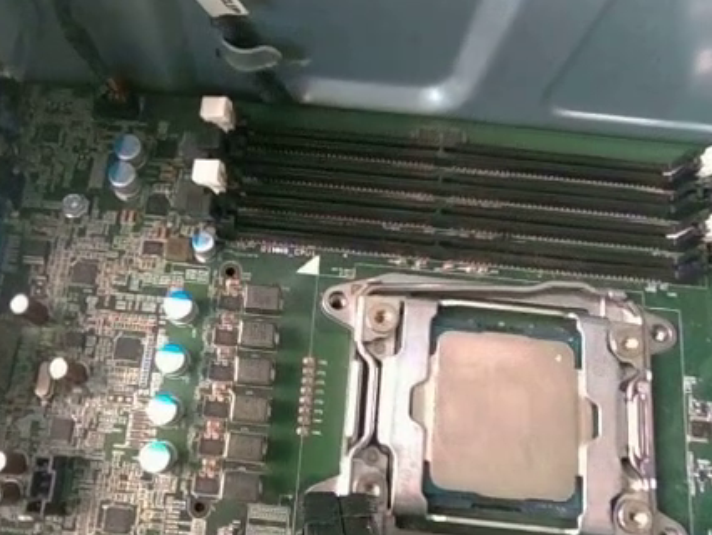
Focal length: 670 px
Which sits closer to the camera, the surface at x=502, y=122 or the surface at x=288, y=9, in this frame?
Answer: the surface at x=288, y=9
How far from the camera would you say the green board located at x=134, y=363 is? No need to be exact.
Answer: 183 mm
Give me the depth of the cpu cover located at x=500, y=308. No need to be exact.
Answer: 192 mm
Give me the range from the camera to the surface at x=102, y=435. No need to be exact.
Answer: 177 mm
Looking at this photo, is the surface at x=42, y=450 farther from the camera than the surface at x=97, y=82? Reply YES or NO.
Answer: NO
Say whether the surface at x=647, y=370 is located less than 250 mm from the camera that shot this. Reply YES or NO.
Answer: YES
